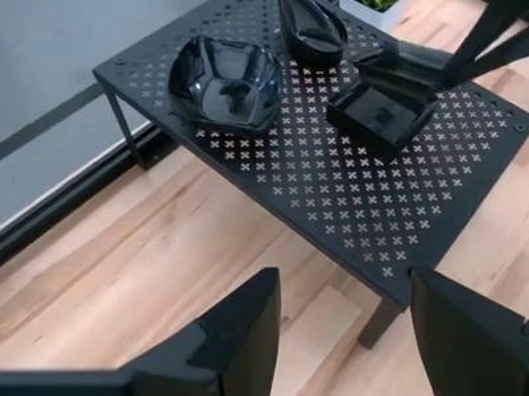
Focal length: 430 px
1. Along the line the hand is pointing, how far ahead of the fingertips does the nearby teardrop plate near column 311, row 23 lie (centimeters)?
Estimated 30.6 centimeters.
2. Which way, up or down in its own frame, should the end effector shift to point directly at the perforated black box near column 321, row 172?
In the tool frame, pointing straight at the perforated black box near column 321, row 172 requires the gripper to move down.
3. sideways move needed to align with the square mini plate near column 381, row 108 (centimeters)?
It's 4.4 centimeters to the right.
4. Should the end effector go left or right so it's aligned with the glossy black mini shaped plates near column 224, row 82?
Going by the photo, left.
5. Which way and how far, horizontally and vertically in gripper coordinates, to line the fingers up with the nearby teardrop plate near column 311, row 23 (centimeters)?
It's 0.9 centimeters to the left and 8.6 centimeters up in the gripper's frame.
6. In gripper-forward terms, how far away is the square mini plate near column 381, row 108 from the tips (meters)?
About 0.236 meters.
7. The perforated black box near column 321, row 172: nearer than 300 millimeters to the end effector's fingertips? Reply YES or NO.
YES
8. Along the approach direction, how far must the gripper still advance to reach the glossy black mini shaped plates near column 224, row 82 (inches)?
Estimated 10.1 inches.
